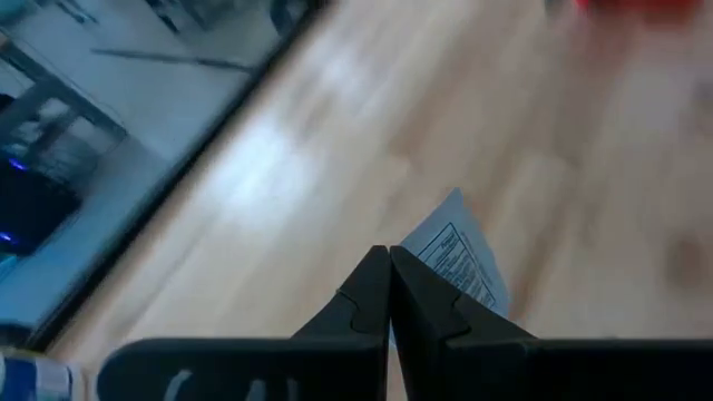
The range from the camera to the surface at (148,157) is 2.41 m.
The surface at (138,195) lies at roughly 2.22 m from the camera.
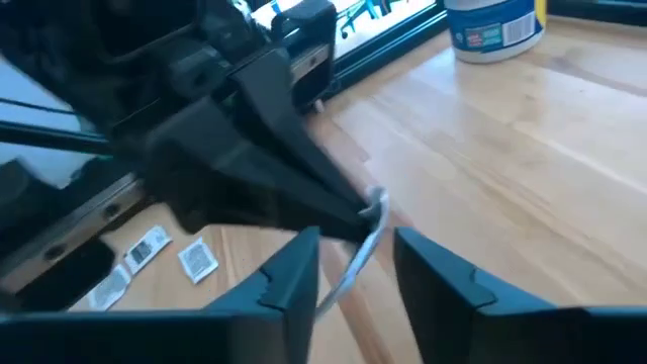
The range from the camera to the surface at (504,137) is 0.31 m.
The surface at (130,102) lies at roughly 0.12 m from the camera.
